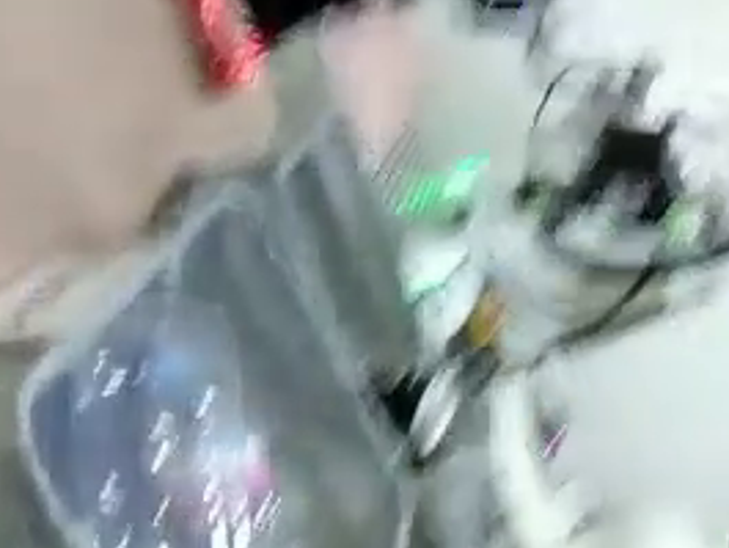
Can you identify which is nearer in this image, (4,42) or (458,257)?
(4,42)

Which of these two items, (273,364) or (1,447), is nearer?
(1,447)

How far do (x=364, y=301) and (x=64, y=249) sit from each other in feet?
1.373

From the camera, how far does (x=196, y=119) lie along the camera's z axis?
77.4 cm

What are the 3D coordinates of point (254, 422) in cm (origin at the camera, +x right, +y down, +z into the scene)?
(-6.7, 9.0, 59.8)

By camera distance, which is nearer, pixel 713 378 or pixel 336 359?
pixel 336 359

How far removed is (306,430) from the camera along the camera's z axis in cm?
59.9

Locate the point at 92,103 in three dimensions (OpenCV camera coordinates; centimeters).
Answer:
(-17.3, -10.9, 61.4)

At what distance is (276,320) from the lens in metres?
0.576

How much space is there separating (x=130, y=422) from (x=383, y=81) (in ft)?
5.782

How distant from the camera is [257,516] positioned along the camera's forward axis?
23.66 inches

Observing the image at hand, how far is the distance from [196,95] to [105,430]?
372mm

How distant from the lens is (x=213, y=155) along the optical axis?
0.784m

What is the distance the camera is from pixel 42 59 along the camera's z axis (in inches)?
22.36

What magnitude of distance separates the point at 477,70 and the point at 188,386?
8.627ft

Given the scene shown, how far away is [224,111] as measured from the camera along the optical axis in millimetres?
843

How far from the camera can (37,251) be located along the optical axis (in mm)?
501

